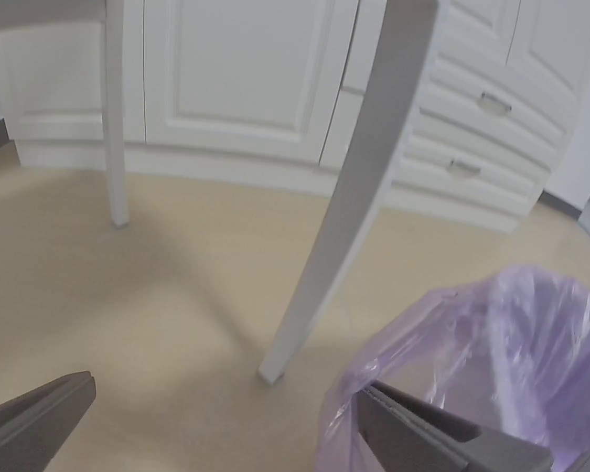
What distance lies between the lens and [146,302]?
1.043 ft

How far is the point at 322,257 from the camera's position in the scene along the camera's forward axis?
18.3 centimetres

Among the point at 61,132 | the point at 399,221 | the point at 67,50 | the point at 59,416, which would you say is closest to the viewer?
the point at 59,416

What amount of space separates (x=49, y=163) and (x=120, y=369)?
621mm

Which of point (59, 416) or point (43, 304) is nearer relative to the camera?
point (59, 416)

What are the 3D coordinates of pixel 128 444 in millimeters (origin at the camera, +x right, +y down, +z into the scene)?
(-146, 206, 184)

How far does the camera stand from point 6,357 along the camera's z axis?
0.181m

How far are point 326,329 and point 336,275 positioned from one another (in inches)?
8.83

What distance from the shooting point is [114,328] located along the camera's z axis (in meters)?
0.272

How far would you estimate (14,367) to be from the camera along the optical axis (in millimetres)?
179

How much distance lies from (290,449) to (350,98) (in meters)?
0.607

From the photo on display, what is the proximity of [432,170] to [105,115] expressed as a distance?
0.733 m

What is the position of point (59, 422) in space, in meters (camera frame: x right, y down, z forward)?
(-0.065, 0.057, 0.049)

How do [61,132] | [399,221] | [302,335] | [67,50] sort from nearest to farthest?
[302,335] → [67,50] → [61,132] → [399,221]

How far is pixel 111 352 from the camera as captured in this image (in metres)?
0.248

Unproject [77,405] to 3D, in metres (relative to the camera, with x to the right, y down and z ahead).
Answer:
(-0.069, 0.059, 0.061)

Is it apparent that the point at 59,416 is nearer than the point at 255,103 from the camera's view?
Yes

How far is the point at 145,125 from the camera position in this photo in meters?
0.507

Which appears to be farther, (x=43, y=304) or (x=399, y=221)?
(x=399, y=221)

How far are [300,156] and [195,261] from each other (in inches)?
13.88

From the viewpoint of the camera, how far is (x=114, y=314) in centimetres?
28.7

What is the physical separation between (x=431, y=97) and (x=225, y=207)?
523 millimetres

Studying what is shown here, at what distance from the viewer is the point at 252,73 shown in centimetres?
49.1
